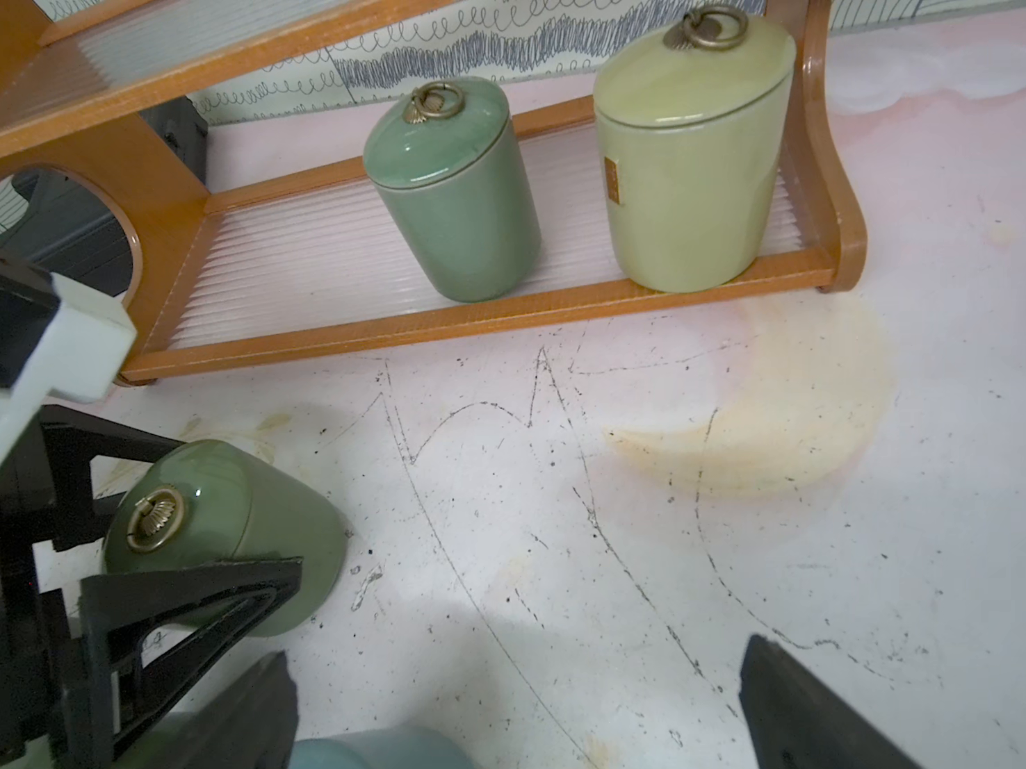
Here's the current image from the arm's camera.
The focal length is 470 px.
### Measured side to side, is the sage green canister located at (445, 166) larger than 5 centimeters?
Yes

